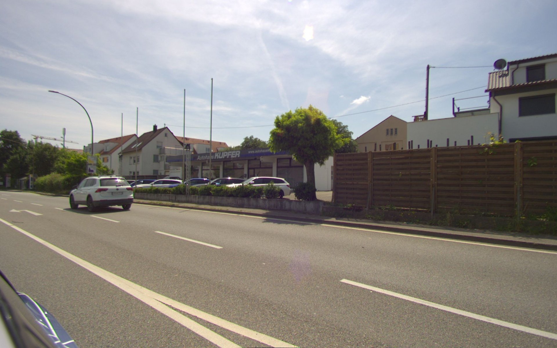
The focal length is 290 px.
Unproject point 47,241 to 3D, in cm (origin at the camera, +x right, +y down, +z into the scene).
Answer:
(-565, 165, 721)

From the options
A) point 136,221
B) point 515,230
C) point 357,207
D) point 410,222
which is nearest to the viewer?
point 515,230

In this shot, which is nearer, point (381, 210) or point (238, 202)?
point (381, 210)

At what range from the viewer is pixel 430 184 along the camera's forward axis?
8.36 meters

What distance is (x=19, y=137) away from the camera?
7208 centimetres

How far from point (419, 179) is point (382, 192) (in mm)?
1171

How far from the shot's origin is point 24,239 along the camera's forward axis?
755 cm

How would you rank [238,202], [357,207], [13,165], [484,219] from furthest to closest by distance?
1. [13,165]
2. [238,202]
3. [357,207]
4. [484,219]

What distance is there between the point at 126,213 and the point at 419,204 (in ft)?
39.0

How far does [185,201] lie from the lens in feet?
56.7

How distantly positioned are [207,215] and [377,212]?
6.72 m

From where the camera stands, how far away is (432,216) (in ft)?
26.4

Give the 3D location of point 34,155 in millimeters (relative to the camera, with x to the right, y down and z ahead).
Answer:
(-45657, -3284, 55154)

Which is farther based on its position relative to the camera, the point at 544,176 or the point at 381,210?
the point at 381,210

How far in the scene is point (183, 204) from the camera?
16.5m

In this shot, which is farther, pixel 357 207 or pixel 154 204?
pixel 154 204

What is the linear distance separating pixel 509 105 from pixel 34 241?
24264mm

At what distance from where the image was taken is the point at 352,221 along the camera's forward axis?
28.6 ft

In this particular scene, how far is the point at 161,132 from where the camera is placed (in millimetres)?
56070

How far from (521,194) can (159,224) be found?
1044cm

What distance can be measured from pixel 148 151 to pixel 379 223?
5334 centimetres

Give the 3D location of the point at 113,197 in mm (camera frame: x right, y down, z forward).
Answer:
(-6910, 1003, 12467)

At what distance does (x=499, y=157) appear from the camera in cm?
732
